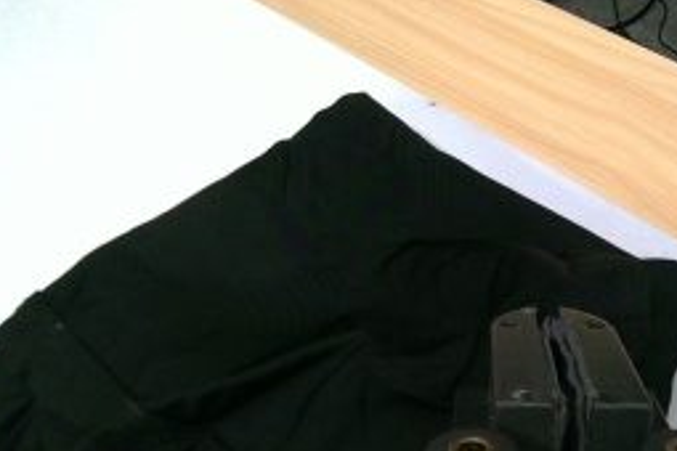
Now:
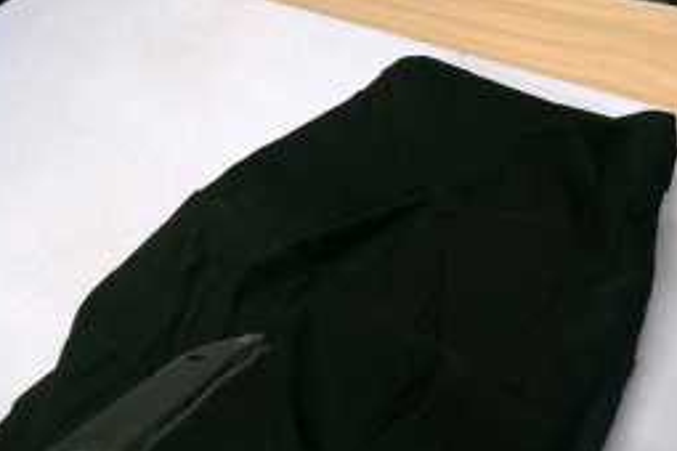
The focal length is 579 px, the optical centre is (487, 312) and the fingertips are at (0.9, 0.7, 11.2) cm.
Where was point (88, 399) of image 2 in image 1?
out of view
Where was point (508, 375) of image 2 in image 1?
out of view
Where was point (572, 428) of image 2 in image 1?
out of view
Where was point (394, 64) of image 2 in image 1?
[332, 106]
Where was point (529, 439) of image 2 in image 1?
out of view
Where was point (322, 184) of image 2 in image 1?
[214, 301]
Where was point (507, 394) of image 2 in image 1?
out of view
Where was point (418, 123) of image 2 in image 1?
[354, 210]
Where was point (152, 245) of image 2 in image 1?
out of view
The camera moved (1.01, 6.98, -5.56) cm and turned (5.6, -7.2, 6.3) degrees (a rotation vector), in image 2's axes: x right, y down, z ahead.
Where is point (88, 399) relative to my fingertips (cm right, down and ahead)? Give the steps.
Match in image 1: out of view, so can't triangulate
Depth by eye ≈ 20.0 cm
Right of the camera = (x - centre x) * depth / focal length = (88 - 487) * 20.0 / 579 = -13.8 cm
Down from the camera = (y - centre y) * depth / focal length = (399 - 312) * 20.0 / 579 = 3.0 cm
From the fingertips = (right, down, depth) - fingertips = (-13.8, 3.0, 20.0) - (0.9, 0.7, 11.2) = (-14.7, 2.3, 8.8) cm
Is that point where the fingertips would close? no
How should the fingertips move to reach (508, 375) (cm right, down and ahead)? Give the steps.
Match in image 1: out of view, so can't triangulate
Depth by eye ≈ 16.5 cm
Right of the camera = (x - centre x) * depth / focal length = (508 - 487) * 16.5 / 579 = 0.6 cm
Down from the camera = (y - centre y) * depth / focal length = (375 - 312) * 16.5 / 579 = 1.8 cm
From the fingertips = (right, down, depth) - fingertips = (0.6, 1.8, 16.5) - (0.9, 0.7, 11.2) = (-0.3, 1.1, 5.3) cm
Is that point where the fingertips would close? no
